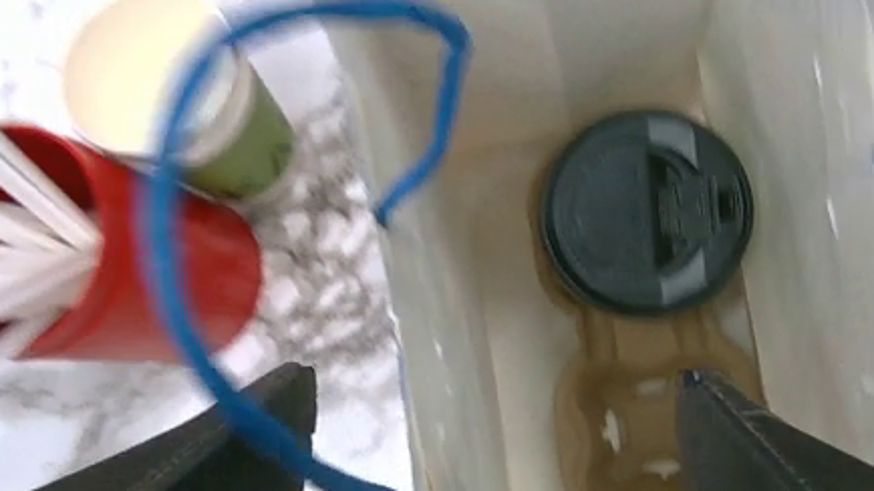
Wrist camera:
How far does the arm still need to advance before the fingertips are even with the brown cardboard carrier? Use a full sentence.
Projected onto the approach axis, the distance from the fingertips to the brown cardboard carrier comes to 13.0 centimetres.
In this wrist-cam shot, is the brown cardboard carrier on the left or the right side of the fingers? Use a full sentence.
Horizontally, the brown cardboard carrier is offset from the gripper to the right.
How much further along its pointing direction must the tool tip go to reach the level of the takeout coffee? Use a full sentence.
Along the gripper's pointing direction, the takeout coffee lies ahead of the fingertips by 15.0 centimetres.
Q: lateral offset of the takeout coffee from the end effector's fingertips. Use a full sentence.
The lateral move that lines the hand up with the takeout coffee is 5.7 centimetres right.
